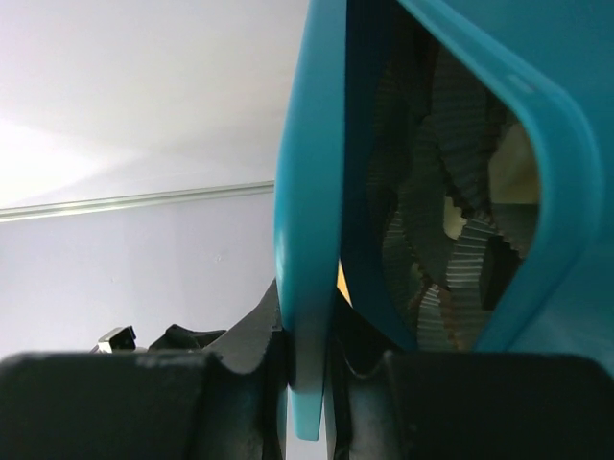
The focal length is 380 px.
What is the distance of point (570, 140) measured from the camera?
0.068m

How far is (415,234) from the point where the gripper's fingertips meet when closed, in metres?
0.089

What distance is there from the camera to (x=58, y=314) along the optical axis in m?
1.042

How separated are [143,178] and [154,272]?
31.6cm

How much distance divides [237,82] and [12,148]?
0.402m

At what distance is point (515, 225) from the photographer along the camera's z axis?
0.124 m

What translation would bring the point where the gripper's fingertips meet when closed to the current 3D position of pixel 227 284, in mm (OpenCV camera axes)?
(-239, 126, 943)

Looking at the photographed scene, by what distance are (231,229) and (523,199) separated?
1.025 metres

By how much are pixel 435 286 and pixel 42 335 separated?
119.6 cm

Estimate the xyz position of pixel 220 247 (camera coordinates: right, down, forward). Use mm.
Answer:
(-264, 40, 1095)

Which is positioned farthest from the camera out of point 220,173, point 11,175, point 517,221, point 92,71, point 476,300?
point 220,173

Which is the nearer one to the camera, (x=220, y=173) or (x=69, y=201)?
(x=220, y=173)

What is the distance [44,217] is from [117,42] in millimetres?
894

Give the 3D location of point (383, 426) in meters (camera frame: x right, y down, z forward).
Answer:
(0.008, 0.022, 0.042)

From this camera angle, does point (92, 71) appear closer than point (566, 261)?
No

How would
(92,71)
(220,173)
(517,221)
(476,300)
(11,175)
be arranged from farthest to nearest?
(220,173) > (11,175) > (92,71) > (476,300) > (517,221)

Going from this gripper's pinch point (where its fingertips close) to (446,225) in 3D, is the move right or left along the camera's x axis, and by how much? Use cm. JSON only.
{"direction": "right", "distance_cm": 7.0}

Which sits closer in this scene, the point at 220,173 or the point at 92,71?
the point at 92,71

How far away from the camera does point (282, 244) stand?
0.247ft

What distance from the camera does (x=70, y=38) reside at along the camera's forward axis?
1.147ft

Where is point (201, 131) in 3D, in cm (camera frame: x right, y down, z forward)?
(-18.2, -17.1, 62.6)

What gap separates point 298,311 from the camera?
0.273 feet

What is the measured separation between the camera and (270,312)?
10.2 cm

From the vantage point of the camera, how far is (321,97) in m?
0.079

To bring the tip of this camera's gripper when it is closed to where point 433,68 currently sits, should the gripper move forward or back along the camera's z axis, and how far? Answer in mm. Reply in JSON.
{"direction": "forward", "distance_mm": 33}

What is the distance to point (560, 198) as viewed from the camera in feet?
0.222

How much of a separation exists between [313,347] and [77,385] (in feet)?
0.219
